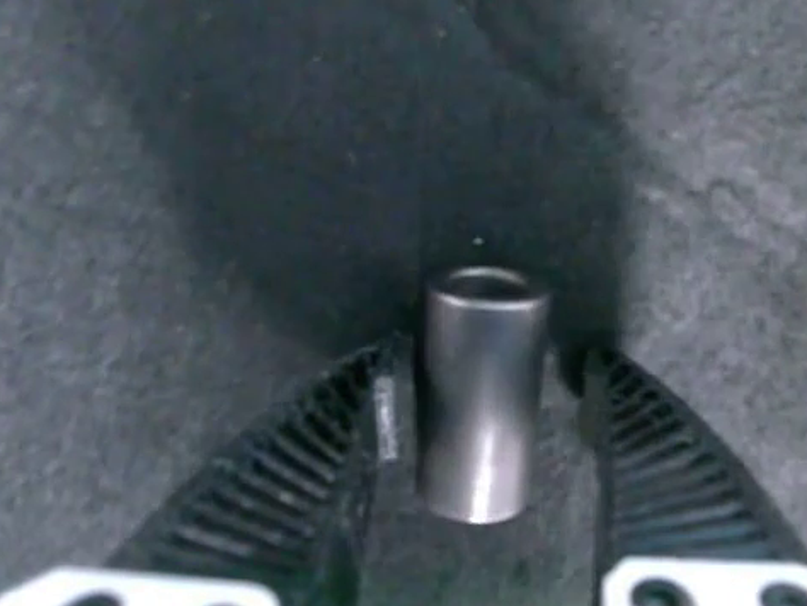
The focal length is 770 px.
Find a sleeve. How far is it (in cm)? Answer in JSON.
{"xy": [486, 392], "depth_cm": 11.1}
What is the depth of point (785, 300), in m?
0.127
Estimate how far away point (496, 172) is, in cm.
12.5
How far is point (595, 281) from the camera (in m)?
0.129
